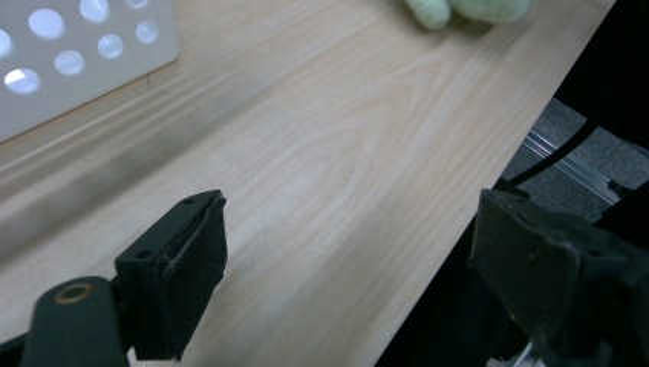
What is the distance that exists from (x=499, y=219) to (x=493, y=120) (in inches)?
4.54

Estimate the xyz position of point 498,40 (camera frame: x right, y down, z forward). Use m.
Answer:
(0.114, -0.095, 0.218)

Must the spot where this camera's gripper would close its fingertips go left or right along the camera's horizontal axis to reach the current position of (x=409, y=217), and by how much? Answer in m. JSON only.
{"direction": "right", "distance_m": 0.026}

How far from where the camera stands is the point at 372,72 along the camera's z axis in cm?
17.7

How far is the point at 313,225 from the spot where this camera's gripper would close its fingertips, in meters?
0.022

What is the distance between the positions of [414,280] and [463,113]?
0.098 meters

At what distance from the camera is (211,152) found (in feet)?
0.441

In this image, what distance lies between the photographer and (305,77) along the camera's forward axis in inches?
6.52

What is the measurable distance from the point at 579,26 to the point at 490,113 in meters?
0.145

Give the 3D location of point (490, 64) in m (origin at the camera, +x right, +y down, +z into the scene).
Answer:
(0.102, -0.073, 0.202)

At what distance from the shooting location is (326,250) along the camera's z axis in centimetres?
12.4

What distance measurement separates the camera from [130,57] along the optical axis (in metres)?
0.132

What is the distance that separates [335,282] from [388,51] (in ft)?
0.444

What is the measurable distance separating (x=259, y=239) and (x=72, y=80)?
0.090 meters

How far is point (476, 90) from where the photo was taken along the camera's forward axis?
0.616ft

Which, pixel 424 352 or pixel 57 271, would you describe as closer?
pixel 57 271

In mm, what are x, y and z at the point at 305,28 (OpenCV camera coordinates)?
(-11, -87, 185)

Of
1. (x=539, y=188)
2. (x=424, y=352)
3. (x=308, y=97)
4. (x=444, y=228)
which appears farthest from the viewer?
(x=539, y=188)

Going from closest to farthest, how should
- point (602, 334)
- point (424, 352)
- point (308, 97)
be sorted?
point (602, 334), point (308, 97), point (424, 352)

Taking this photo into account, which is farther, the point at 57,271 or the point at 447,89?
the point at 447,89

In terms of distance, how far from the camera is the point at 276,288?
0.372ft

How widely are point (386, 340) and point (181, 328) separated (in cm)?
7.0

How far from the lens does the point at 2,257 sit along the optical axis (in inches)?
4.00

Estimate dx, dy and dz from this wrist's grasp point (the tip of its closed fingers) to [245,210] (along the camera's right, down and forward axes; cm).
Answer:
(-3.9, 0.3, 1.2)

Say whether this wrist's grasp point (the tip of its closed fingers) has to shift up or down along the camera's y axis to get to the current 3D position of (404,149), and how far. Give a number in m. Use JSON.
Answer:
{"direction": "up", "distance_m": 0.024}

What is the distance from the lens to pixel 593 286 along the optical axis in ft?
0.195

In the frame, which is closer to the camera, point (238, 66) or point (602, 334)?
point (602, 334)
